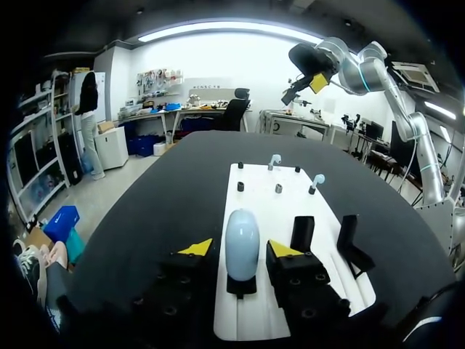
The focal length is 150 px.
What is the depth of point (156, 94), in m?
2.424
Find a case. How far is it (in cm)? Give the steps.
Location: (242, 246)
Edges: (224, 245), (259, 245)
Apparent size = 259 - 224 = 35 px
Actual size ≈ 2.2 cm
Distance = focal length · actual size / apparent size = 150 · 2.2 / 35 = 9.4 cm
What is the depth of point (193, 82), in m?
2.426
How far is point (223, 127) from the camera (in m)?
2.038
